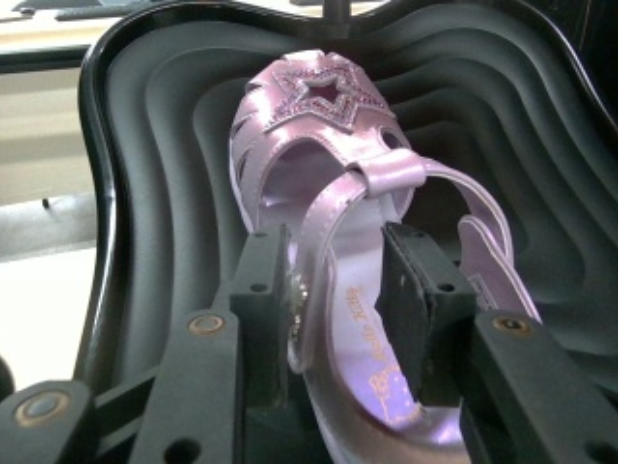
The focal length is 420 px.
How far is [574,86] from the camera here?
0.235 metres

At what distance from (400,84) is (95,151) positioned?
0.541 feet

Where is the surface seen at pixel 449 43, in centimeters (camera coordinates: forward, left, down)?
(25.0, -8.3, -11.2)

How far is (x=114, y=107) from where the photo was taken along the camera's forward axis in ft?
0.671

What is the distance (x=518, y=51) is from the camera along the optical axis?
0.249m

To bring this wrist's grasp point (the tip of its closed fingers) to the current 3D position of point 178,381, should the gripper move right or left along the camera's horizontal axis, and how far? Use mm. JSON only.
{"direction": "left", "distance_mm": 25}

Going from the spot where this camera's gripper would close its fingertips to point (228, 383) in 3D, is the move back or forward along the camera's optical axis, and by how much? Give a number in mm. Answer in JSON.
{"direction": "back", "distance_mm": 56}

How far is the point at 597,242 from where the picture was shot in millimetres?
197

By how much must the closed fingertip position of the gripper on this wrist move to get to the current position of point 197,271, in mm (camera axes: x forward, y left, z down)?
(57, 52, 10)

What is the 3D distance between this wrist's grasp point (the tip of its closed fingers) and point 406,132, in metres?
0.141

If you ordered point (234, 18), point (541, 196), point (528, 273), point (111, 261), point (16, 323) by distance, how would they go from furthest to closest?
point (16, 323) → point (234, 18) → point (541, 196) → point (528, 273) → point (111, 261)

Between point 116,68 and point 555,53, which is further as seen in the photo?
point 555,53

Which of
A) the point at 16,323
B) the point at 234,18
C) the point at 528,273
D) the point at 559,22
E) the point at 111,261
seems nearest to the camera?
the point at 111,261

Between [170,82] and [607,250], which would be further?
[170,82]

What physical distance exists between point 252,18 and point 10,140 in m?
1.336

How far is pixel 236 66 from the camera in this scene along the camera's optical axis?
225 millimetres

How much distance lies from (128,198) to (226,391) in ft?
0.482

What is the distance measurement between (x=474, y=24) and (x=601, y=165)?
11.1 cm

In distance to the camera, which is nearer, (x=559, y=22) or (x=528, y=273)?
(x=528, y=273)

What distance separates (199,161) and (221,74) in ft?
0.183

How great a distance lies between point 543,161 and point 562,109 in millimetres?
37

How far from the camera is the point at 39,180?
4.404 ft

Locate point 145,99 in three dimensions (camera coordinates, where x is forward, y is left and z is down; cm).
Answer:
(21.0, 8.4, -6.8)

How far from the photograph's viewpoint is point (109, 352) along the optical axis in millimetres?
146

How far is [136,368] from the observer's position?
0.481 feet

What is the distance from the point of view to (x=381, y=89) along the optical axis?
0.774 ft

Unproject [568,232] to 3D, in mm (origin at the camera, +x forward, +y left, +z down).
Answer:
(200, -122, 0)
